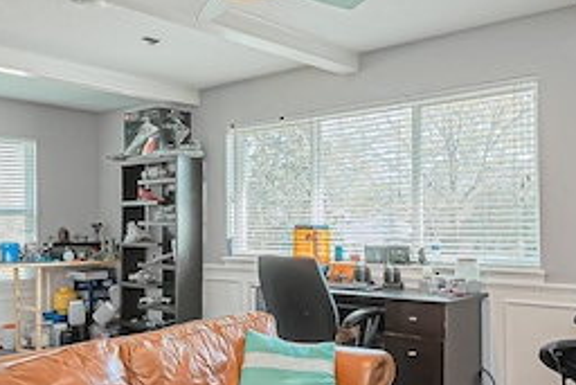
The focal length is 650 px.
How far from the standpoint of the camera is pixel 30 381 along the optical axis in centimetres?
220

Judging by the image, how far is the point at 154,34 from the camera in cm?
459

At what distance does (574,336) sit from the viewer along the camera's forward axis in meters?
4.19

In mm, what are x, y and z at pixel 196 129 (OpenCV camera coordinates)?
(-936, -620, 6422)

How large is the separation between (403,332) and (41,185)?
4.42 m

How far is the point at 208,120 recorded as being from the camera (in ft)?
20.8

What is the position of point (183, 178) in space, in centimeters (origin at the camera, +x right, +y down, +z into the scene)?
(-101, -12, 602)

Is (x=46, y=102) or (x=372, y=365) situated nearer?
(x=372, y=365)

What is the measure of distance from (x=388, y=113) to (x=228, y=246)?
1.96 meters

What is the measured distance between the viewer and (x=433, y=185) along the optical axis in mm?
4886

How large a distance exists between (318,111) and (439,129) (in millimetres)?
1082

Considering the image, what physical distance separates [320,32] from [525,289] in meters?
2.19

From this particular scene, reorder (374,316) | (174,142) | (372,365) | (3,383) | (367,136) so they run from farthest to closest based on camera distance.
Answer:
(174,142) → (367,136) → (374,316) → (372,365) → (3,383)

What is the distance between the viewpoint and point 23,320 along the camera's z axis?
20.9 feet

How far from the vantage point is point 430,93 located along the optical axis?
488 cm

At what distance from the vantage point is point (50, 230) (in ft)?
22.8

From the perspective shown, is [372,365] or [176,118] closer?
[372,365]

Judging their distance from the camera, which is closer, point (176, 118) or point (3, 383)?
point (3, 383)

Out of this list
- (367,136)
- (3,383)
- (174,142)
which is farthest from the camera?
(174,142)

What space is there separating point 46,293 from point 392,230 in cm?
382

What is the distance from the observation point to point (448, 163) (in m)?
4.83

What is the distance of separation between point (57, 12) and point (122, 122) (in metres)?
3.20

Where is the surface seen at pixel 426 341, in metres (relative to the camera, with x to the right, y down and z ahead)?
(0.84, 0.94, 4.18)
